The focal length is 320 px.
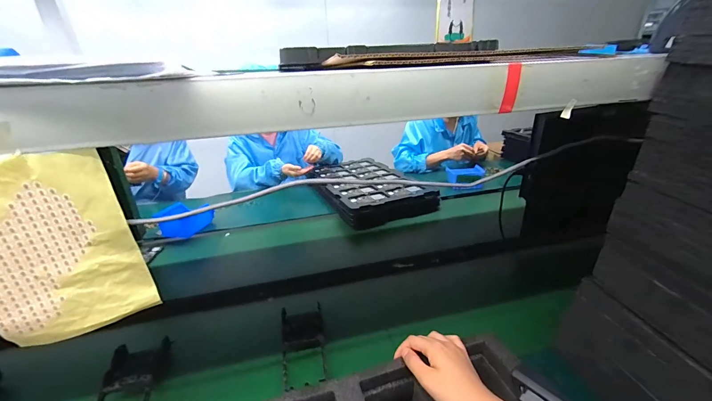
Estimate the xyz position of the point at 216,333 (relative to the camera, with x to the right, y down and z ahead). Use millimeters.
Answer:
(-294, 281, 667)

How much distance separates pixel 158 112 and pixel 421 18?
98.93 inches

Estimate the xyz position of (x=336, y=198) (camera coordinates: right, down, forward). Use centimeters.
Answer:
(-6.6, -0.8, 107.5)

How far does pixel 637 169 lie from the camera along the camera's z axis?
1.300 feet

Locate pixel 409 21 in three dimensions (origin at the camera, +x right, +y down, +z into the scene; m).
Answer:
(0.396, -1.320, 2.333)

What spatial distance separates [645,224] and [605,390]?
0.798ft

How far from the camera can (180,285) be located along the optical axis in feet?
2.86

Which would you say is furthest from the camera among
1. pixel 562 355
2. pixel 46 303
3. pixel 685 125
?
pixel 562 355

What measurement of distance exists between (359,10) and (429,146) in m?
1.36

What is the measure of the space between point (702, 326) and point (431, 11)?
253.3 centimetres

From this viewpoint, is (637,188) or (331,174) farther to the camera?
(331,174)

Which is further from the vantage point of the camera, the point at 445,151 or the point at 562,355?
the point at 445,151

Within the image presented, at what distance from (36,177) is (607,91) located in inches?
22.82

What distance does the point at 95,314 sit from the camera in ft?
1.06

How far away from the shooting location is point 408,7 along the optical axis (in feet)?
7.51

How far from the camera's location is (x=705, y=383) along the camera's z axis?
0.34m

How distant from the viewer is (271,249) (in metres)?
0.94

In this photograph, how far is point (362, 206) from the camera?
986mm

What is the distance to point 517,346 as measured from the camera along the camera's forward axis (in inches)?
23.12

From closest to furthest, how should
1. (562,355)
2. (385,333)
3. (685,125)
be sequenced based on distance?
(685,125) < (562,355) < (385,333)

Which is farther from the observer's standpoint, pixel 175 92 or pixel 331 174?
pixel 331 174

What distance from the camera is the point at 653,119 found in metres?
0.38

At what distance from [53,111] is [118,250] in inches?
5.30
